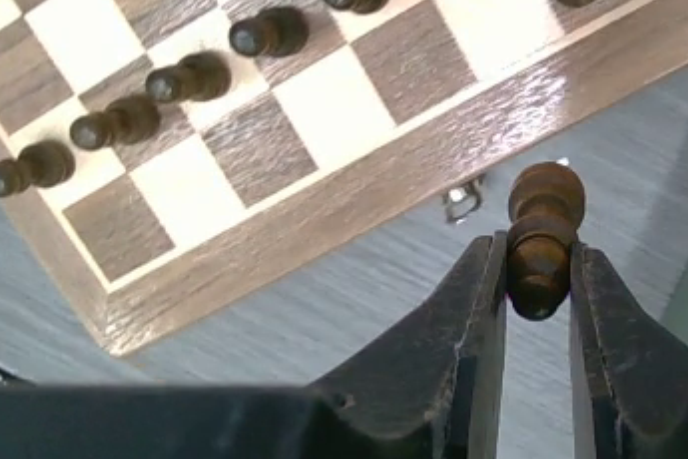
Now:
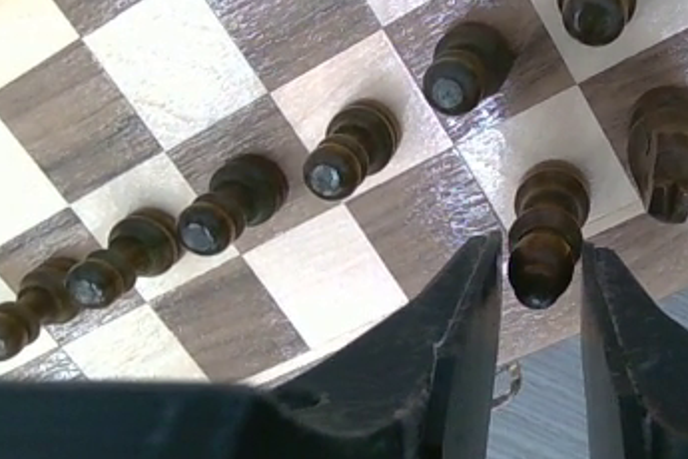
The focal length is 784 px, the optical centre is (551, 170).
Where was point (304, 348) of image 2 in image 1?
[313, 168]
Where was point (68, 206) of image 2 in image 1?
[145, 52]
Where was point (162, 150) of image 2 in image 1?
[218, 5]
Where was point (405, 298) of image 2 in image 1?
[393, 122]
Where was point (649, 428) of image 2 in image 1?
on the gripper
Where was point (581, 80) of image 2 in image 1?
out of view
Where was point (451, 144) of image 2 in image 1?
out of view
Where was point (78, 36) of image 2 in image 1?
out of view
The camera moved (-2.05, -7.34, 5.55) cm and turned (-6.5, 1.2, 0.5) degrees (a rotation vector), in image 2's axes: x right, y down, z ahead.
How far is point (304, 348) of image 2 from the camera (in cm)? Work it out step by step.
Match in image 1: (313, 168)
Lens distortion: small
Corrected for the turn = (313, 168) rotated by (6.5, -1.2, -0.5) degrees = (293, 81)
Shift in y = 81 − 348 = -267 px
Pixels from centre = 81 − 170 = -89 px
Depth = (focal length × move down − pixels from centre × move ahead) ÷ shift = (784 × (-7.34) − (-89) × 5.55) ÷ (-267) = (-5754.56 − (-493.95)) ÷ (-267) = -5260.61 ÷ (-267) = 19.7 cm
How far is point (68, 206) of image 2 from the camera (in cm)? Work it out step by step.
Match in image 1: (145, 52)
Lens distortion: small
Corrected for the turn = (145, 52) rotated by (6.5, -1.2, -0.5) degrees = (112, -39)
Shift in y = -39 − 206 = -245 px
Pixels from centre = -39 − 170 = -209 px
Depth = (focal length × move down − pixels from centre × move ahead) ÷ shift = (784 × (-7.34) − (-209) × 5.55) ÷ (-245) = (-5754.56 − (-1159.95)) ÷ (-245) = -4594.61 ÷ (-245) = 18.8 cm
